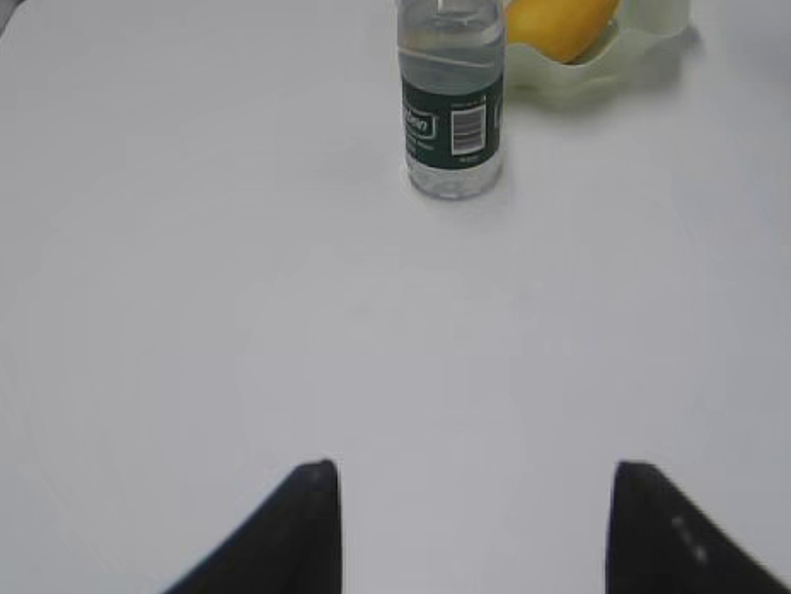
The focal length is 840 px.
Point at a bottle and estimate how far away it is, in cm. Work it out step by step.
Location: (450, 29)
Edges: (399, 58), (503, 58)
Size in pixels = 503 - 399 = 104 px
Physical size ≈ 5.7 cm
Depth = focal length · physical size / size in pixels = 840 · 5.7 / 104 = 46.0 cm
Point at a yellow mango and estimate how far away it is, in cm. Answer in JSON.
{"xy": [565, 4], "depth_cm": 56.8}
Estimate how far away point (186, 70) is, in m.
0.61
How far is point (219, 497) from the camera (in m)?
0.38
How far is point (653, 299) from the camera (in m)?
0.46
